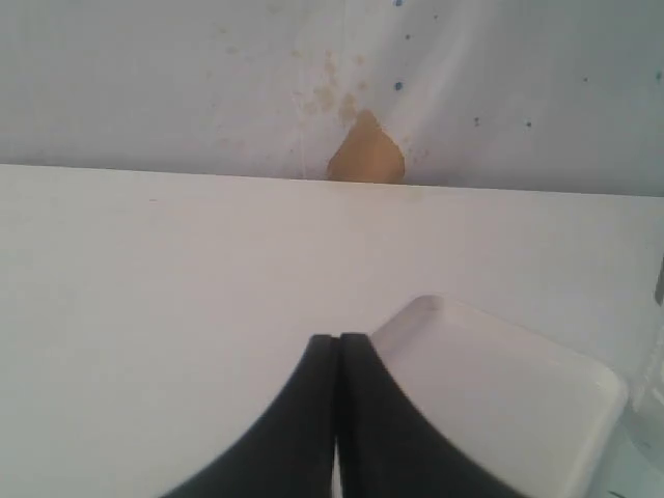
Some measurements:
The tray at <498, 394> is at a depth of 0.377 meters.
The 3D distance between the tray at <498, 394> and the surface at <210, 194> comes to 0.447 meters.
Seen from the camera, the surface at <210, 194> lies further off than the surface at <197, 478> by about 0.617 meters.
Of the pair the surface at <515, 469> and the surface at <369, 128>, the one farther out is the surface at <369, 128>.
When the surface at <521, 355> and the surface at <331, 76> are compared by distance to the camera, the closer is the surface at <521, 355>.
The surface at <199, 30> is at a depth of 0.641 meters.
